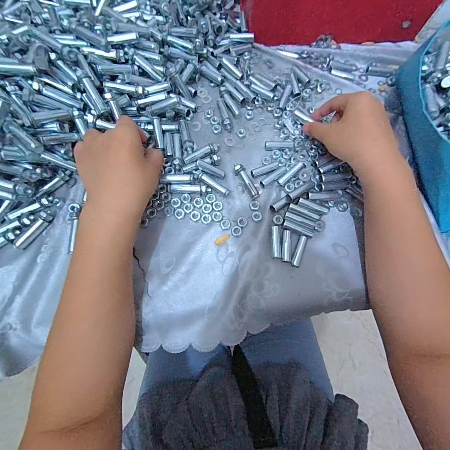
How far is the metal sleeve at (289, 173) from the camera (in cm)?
29.7
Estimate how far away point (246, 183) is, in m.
0.29
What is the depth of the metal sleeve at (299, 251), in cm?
27.0
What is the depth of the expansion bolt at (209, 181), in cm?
28.8
